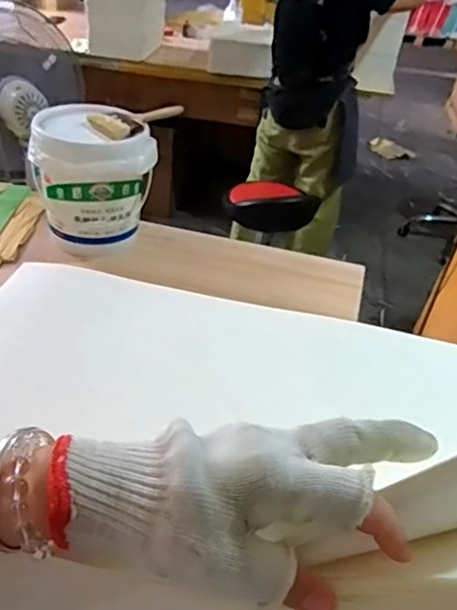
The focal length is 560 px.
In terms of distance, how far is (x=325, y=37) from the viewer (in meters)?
2.078

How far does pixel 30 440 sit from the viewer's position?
0.240 metres

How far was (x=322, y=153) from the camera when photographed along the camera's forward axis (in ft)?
7.499

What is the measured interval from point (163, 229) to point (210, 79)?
1334 millimetres

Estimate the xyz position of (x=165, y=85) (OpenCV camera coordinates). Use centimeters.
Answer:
(-28.9, -88.9, 258.5)

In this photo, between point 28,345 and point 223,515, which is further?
point 28,345

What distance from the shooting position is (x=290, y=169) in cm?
246.5

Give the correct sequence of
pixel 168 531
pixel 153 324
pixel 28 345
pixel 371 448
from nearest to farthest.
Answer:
pixel 168 531 < pixel 371 448 < pixel 28 345 < pixel 153 324

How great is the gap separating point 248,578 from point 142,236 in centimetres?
124.6

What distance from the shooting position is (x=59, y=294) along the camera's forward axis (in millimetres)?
465

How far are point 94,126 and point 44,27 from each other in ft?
3.204

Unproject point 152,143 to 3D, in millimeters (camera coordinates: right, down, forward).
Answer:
(-174, -332, 1290)

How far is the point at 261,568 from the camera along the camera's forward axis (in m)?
0.214

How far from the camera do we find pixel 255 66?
103.17 inches

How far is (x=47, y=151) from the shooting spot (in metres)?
1.170

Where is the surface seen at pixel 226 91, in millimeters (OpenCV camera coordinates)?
(-34, -893, 2695)

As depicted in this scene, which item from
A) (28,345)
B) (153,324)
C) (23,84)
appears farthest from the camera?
(23,84)

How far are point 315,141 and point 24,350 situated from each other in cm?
195.5

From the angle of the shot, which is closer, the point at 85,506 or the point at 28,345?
the point at 85,506

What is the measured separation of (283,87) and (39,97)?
1.037 meters

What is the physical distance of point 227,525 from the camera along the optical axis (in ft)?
0.709

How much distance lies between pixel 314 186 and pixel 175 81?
74.7 cm

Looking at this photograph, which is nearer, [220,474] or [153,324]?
[220,474]
